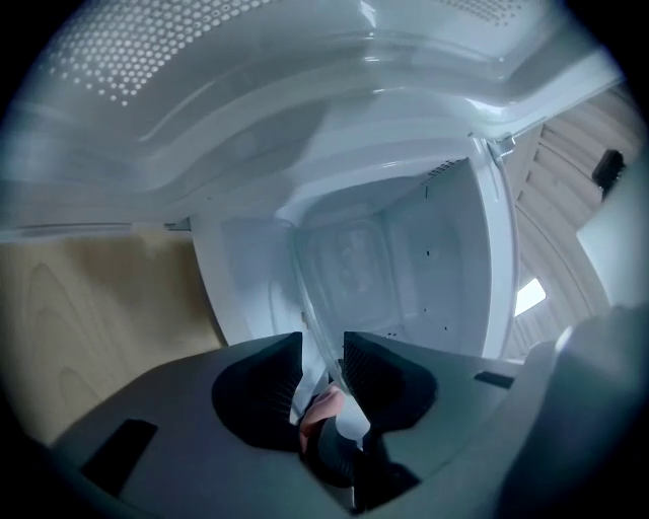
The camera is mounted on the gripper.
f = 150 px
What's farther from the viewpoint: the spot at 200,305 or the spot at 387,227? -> The spot at 387,227
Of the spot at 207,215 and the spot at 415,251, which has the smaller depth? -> The spot at 207,215
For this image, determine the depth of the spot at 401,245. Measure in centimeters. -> 27 cm
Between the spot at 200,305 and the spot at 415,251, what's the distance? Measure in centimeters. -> 29 cm
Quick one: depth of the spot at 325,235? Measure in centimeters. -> 34 cm
